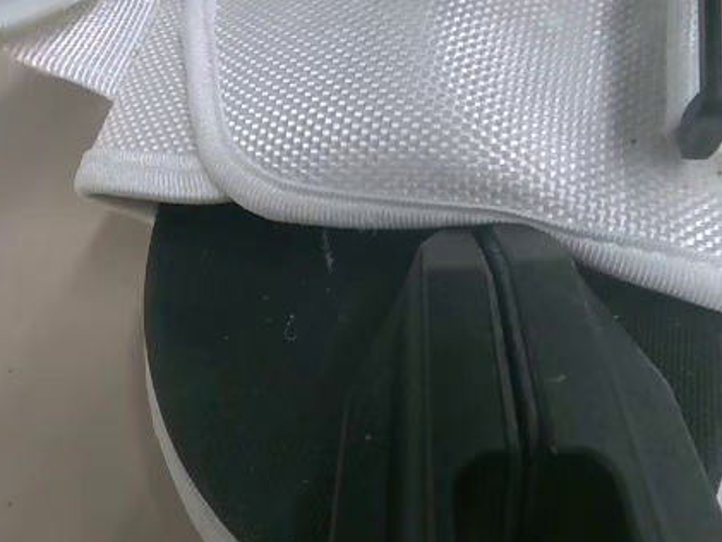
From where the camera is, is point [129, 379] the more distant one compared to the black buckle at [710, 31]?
Yep
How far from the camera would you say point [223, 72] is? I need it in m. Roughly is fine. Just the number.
0.11
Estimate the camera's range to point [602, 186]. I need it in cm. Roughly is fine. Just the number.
9
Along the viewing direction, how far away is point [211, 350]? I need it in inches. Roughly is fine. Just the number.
4
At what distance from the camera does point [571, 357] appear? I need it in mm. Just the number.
61
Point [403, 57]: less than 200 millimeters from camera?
Yep
